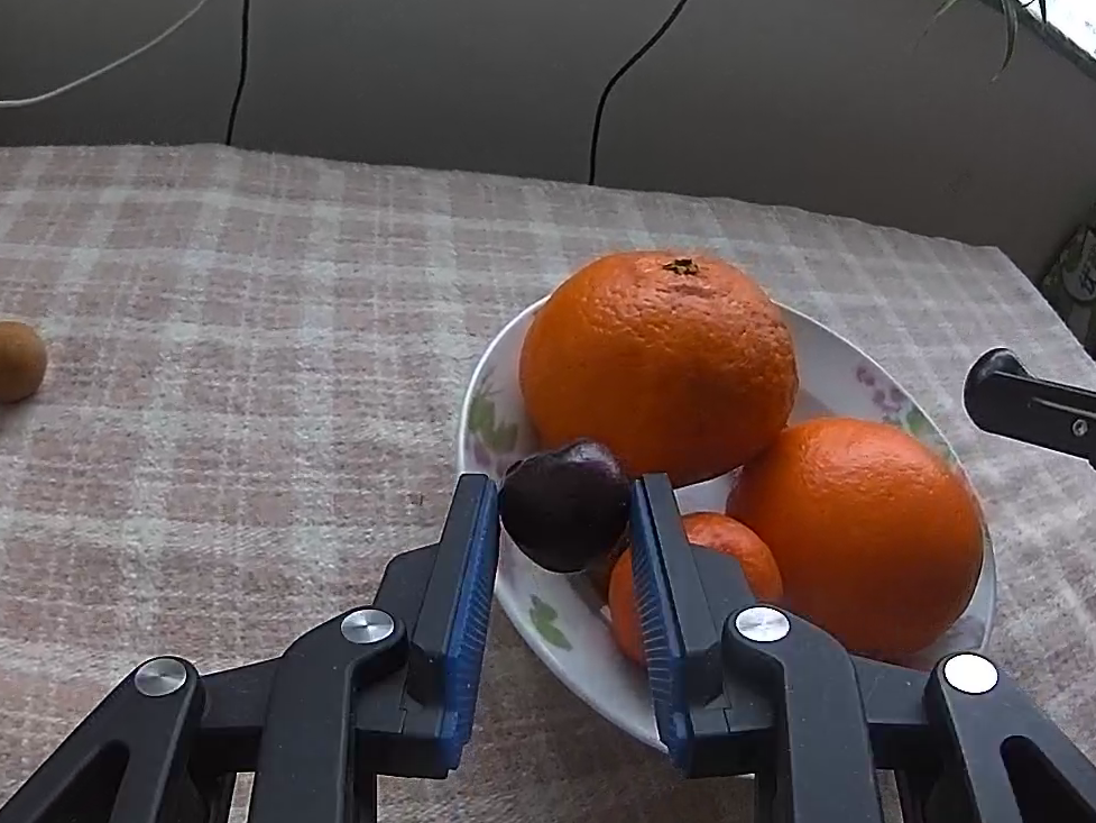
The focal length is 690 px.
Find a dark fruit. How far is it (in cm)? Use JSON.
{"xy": [562, 501], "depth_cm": 11.3}
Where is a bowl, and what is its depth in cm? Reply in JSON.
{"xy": [555, 612], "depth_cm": 14.9}
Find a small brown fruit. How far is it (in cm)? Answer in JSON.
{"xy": [7, 354], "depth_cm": 15.8}
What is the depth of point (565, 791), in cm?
13.7
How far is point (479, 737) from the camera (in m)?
0.142
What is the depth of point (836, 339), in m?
0.254
